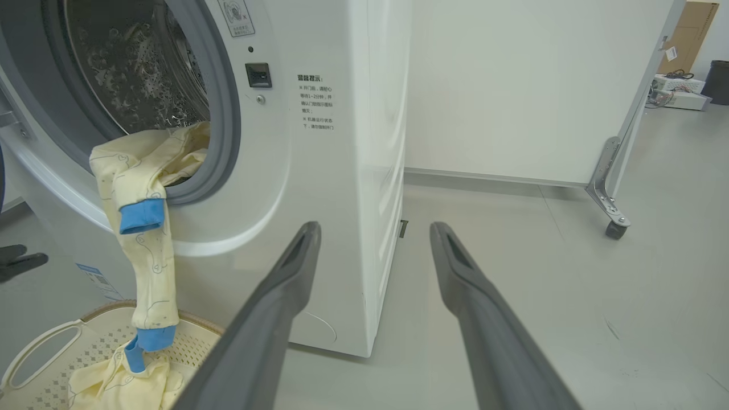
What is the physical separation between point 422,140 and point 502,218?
0.944ft

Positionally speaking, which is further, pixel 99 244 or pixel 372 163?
pixel 99 244

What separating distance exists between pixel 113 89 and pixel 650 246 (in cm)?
103.2

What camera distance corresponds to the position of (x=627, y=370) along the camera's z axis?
1.289 feet

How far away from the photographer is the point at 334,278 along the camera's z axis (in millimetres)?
310

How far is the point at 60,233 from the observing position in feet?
1.270

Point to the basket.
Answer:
(36, 345)

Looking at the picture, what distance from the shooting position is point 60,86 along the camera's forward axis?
30.5 centimetres

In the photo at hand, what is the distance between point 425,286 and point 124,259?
19.00 inches

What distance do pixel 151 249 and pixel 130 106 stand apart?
22.1 cm

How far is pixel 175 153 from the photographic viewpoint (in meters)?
0.349

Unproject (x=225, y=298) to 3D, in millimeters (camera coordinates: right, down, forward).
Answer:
(-189, 97, 384)

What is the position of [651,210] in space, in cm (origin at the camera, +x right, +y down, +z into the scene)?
(76.8, -4.5, 72.4)

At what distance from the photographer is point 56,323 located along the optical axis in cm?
48.1

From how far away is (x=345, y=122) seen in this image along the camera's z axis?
0.675 ft

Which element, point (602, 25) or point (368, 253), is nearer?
point (368, 253)

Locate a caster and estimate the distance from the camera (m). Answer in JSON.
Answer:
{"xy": [615, 228], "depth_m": 0.631}

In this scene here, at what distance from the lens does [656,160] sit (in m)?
0.991
